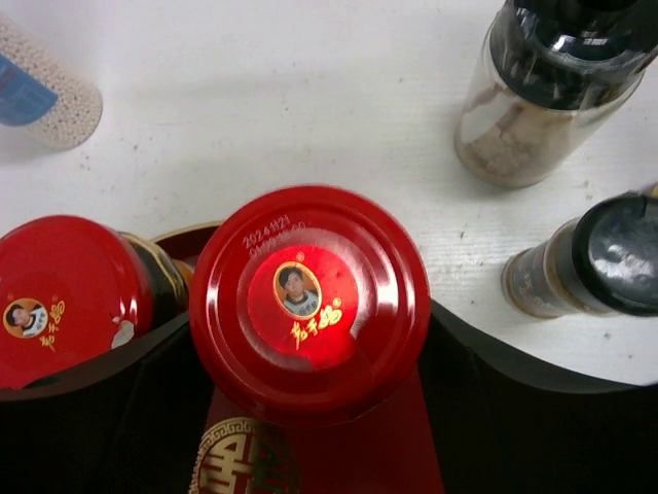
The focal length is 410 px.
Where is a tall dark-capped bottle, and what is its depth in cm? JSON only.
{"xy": [555, 81], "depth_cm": 14.8}
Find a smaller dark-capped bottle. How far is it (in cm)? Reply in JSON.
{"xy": [590, 262], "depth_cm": 13.1}
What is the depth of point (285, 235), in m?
0.11
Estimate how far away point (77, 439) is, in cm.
6.4
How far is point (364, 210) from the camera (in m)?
0.11
